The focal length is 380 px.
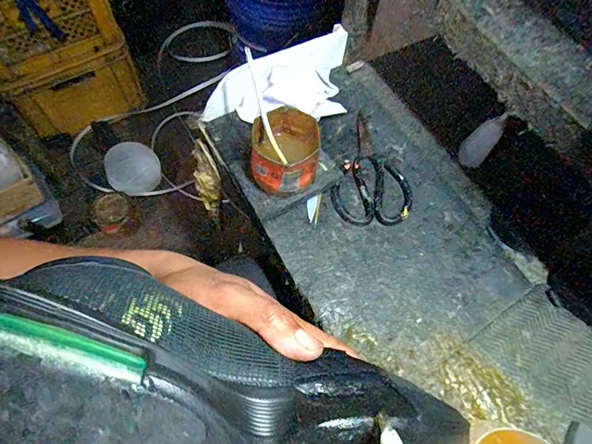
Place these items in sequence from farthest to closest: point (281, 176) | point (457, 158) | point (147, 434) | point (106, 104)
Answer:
point (106, 104) → point (457, 158) → point (281, 176) → point (147, 434)

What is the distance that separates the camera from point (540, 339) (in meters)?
0.430

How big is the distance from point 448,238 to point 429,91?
0.229 m

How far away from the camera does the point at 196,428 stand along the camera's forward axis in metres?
0.154

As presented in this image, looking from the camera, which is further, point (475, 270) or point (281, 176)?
point (475, 270)

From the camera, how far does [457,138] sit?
541 mm

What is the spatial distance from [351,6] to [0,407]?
54.9 cm

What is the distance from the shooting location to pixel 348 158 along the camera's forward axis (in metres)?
0.519

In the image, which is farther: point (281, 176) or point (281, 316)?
point (281, 176)

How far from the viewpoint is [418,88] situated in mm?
572

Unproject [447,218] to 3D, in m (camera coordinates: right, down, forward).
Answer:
(0.198, -0.005, 0.497)

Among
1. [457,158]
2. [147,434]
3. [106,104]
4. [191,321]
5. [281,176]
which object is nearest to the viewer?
[147,434]

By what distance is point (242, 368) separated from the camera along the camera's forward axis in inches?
7.54

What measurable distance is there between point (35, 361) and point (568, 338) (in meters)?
0.506

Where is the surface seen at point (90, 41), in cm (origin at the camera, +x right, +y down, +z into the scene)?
(-53.0, -46.6, 97.9)

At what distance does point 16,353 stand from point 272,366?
0.111 meters

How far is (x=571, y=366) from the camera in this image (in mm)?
416

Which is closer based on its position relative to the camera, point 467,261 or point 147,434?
point 147,434

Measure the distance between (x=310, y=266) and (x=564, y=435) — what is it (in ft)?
1.013

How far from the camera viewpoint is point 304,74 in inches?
21.04

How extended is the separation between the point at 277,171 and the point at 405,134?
237 mm

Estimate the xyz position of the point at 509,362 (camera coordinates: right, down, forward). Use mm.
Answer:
(235, 155, 419)

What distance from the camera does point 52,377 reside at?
136mm
